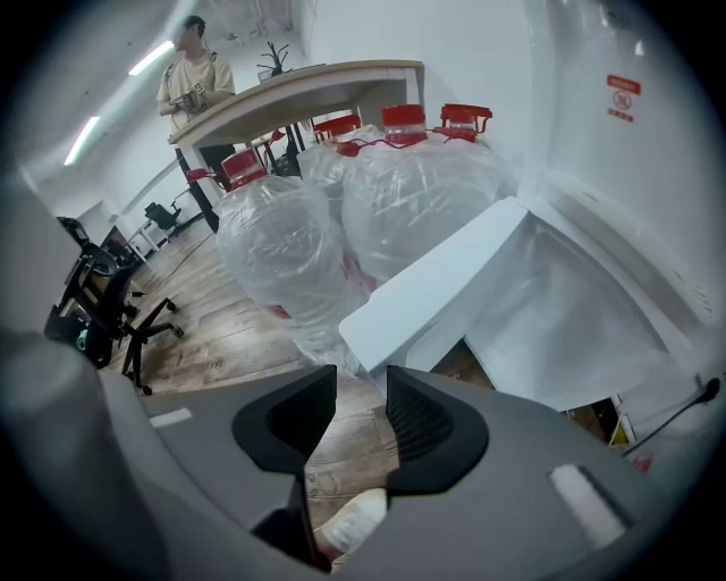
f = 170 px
depth of the point at x=242, y=185: 22 centimetres
the point at x=388, y=444 distance to camera: 30 centimetres
the point at x=445, y=217 to the point at x=508, y=293 straight line: 17 centimetres
